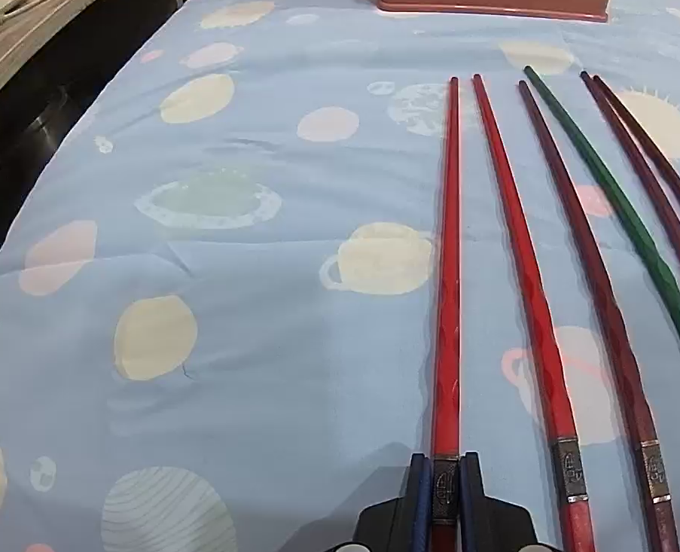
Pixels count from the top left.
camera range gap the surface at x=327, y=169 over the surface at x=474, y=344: 5.7 cm
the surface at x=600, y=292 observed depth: 14.5 cm
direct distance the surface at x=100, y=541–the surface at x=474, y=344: 14.1 cm
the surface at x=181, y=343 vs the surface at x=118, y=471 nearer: The surface at x=118, y=471
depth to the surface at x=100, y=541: 11.8 cm
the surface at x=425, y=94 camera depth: 22.7 cm
